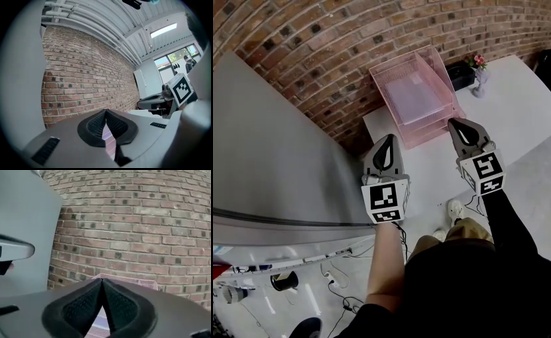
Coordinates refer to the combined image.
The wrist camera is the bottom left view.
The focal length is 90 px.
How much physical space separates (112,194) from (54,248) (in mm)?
585

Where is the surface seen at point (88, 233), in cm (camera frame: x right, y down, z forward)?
(-11.2, -12.9, 60.3)

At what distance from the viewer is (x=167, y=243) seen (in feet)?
1.665

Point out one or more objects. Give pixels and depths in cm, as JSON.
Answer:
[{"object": "organizer", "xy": [137, 280], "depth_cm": 54.5}]

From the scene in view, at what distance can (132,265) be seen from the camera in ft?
1.812

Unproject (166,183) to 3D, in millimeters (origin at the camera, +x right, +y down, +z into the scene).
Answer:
(446, -477, 480)

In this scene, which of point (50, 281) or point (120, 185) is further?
point (50, 281)

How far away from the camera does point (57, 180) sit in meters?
0.667

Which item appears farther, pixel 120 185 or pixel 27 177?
pixel 120 185

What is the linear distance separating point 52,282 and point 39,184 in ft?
2.183

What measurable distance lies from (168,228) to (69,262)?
0.678 meters

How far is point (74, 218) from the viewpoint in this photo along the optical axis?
62.5 cm

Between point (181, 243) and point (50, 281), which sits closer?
point (181, 243)

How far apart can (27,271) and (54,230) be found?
30.3cm

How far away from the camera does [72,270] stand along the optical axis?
2.070 feet

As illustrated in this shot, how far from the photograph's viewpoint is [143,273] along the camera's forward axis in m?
0.540

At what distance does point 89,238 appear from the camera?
60.2cm

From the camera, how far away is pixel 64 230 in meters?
0.642
